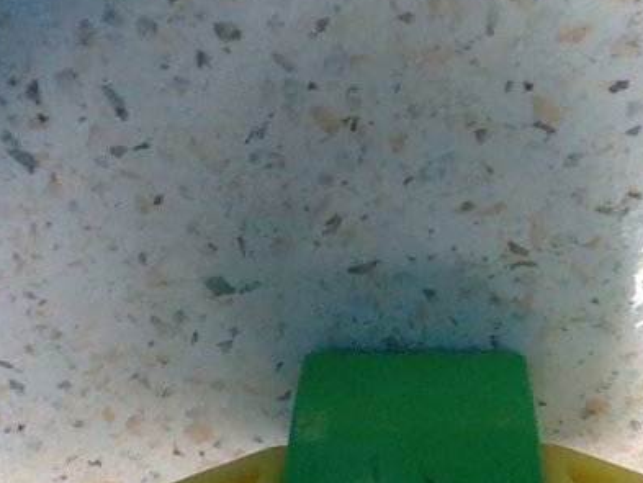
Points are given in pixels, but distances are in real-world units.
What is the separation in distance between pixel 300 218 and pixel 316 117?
14mm

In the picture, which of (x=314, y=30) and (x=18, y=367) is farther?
(x=18, y=367)

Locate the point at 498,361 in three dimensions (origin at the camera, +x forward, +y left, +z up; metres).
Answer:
(0.087, -0.025, -0.017)

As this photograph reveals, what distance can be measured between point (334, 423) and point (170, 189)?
0.125 ft

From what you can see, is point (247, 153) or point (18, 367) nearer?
point (247, 153)

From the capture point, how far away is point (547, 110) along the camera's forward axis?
0.252 ft

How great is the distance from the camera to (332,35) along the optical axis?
0.257ft

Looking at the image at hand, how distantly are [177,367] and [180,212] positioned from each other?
0.084 feet

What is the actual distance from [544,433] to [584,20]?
0.060 m

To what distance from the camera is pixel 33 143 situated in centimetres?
9.1

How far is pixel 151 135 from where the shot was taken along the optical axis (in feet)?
0.287

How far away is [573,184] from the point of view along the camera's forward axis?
80 mm

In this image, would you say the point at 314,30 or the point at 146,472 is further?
the point at 146,472

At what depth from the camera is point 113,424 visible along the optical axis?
0.354ft

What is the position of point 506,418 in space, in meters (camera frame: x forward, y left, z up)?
(0.080, -0.024, -0.023)

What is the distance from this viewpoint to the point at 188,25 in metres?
0.081

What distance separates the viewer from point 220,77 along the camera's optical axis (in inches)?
3.26

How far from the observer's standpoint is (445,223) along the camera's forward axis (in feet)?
0.278

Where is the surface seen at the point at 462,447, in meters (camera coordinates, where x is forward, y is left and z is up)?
(0.078, -0.018, -0.026)
